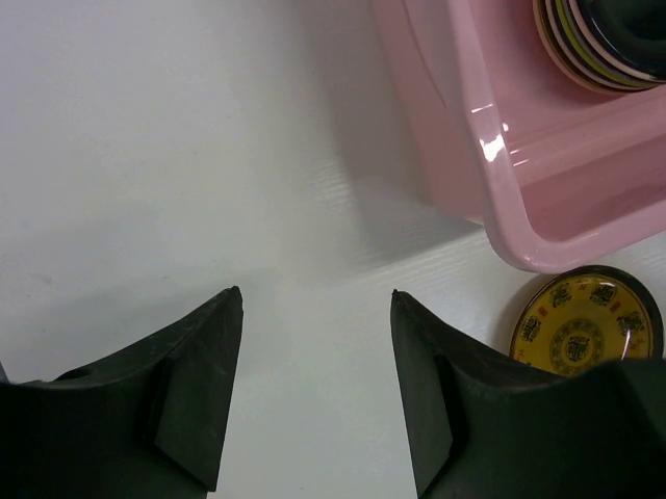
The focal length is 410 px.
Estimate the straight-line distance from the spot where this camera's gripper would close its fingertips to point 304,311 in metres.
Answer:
0.17

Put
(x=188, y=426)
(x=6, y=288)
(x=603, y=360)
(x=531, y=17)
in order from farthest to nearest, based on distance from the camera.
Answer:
(x=603, y=360) > (x=531, y=17) > (x=6, y=288) > (x=188, y=426)

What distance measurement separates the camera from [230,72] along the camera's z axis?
29.2 cm

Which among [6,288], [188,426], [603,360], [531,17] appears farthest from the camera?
[603,360]

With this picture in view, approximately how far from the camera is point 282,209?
309mm

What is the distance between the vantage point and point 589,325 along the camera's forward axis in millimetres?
358

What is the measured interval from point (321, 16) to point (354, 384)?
285 millimetres

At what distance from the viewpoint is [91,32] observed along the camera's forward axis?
27.5cm

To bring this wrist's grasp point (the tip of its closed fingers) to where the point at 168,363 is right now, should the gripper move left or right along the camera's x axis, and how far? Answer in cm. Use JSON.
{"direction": "left", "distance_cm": 2.8}

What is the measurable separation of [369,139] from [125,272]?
20.7 centimetres

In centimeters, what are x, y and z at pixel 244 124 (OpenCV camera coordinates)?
(-6.8, -9.2, 29.8)

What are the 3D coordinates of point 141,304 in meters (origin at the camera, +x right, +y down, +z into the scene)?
(-0.145, 0.040, 0.300)

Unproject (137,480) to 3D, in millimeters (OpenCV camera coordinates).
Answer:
(-36, 42, 73)

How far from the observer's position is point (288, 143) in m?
0.30

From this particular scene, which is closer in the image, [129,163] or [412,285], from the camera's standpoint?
[129,163]

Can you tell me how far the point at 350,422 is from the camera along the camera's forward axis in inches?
13.20

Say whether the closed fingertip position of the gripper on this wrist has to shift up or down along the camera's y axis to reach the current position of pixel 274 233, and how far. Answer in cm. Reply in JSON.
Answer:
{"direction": "up", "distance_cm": 3.1}

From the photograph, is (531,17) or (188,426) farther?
(531,17)

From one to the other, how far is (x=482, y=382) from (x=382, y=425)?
304mm

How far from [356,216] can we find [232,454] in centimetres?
21.4

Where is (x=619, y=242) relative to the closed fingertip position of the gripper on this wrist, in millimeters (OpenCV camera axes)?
(145, -22, 48)

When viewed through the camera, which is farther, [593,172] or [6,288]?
[593,172]

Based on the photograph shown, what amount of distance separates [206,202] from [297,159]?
74 millimetres

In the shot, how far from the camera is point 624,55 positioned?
282mm

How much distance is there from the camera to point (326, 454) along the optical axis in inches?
13.20

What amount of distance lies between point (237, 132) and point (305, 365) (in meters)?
0.19

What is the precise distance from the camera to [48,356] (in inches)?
11.57
